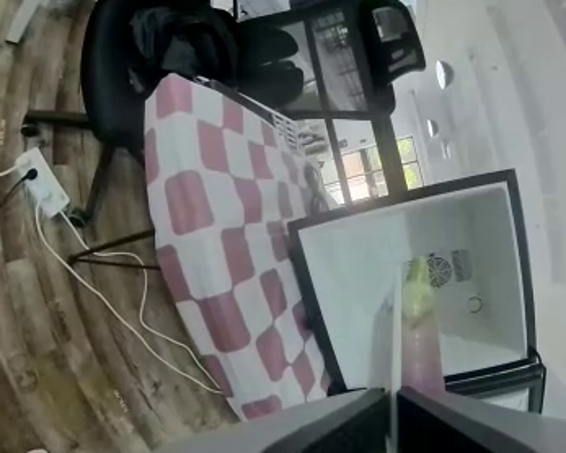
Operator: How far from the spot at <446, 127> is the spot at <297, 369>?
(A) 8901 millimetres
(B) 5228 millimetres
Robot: (B)
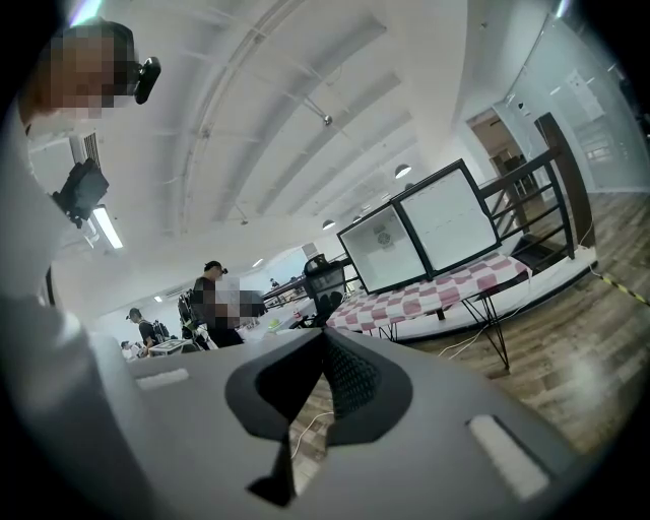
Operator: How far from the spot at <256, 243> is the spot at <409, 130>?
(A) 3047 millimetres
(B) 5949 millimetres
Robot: (B)
